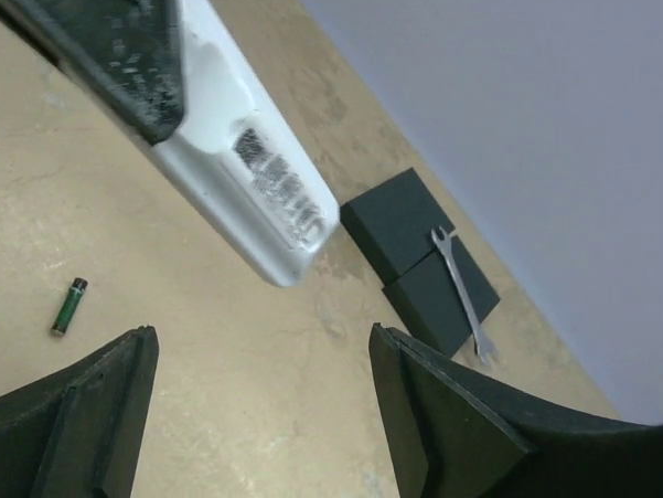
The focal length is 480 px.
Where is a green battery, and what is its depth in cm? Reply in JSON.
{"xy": [74, 294], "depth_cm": 34.2}
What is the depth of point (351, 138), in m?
0.635
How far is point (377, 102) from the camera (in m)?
0.723
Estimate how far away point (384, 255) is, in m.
0.523
